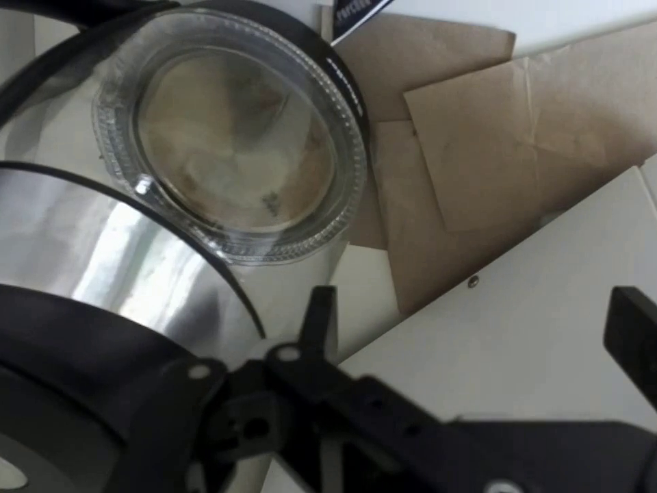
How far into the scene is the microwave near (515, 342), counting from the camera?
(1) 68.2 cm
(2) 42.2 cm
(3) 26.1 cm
3

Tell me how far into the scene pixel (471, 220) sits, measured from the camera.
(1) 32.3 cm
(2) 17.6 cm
1

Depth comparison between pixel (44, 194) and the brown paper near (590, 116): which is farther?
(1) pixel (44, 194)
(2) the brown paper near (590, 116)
2

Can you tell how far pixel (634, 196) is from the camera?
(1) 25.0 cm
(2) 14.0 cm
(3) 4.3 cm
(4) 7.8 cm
1

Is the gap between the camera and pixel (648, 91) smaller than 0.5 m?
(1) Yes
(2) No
1

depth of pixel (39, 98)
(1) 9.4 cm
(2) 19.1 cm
2

